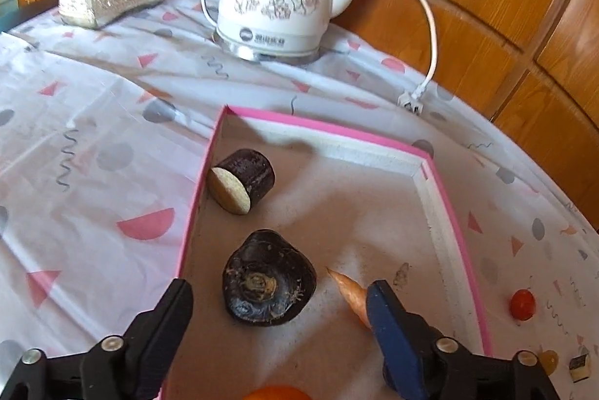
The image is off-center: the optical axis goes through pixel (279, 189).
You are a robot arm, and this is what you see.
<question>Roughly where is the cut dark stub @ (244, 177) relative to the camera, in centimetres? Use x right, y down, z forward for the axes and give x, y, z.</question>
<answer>[-2.0, -1.5, 17.3]</answer>
